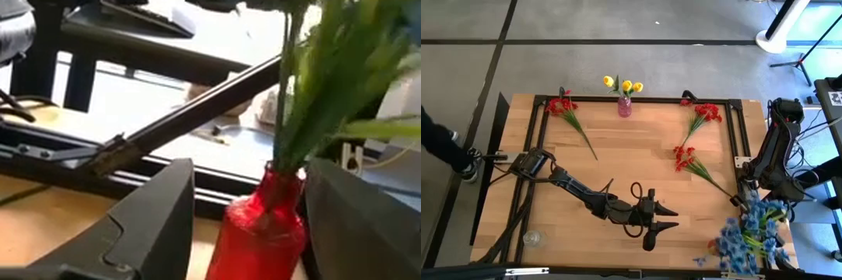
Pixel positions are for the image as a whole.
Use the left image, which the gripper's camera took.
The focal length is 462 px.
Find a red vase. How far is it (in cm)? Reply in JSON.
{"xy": [249, 260], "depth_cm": 29.2}
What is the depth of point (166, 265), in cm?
7.9
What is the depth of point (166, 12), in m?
0.921
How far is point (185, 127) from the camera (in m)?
0.433
